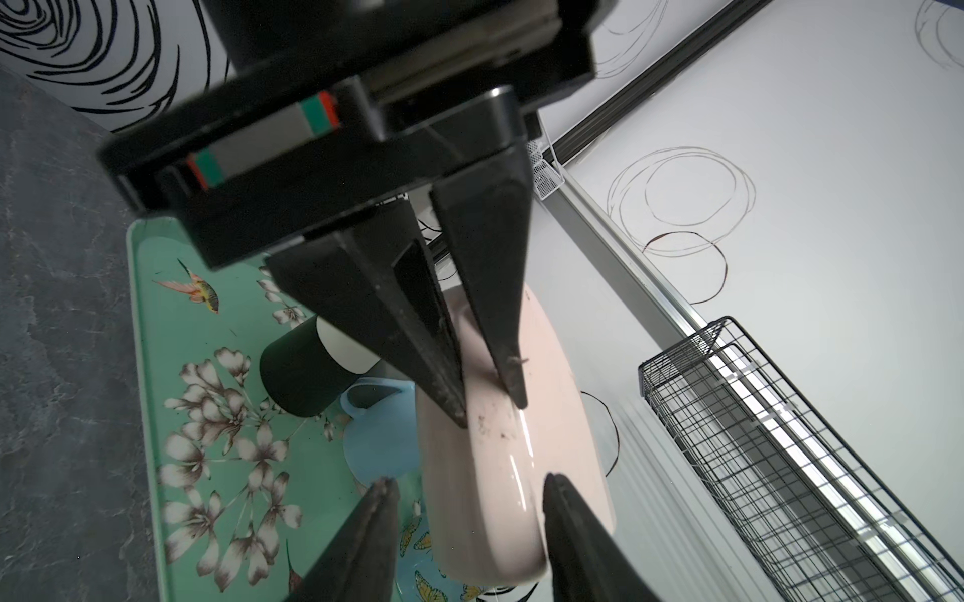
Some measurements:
### Fill the blank with right or left so the sentence is correct for the camera view: 'The gripper is not to the ___ of the light blue mug at [379, 431].'
left

### Suppose the green flowered tray at [256, 494] gets nudged to the right in the picture; would it end up more centred?
yes

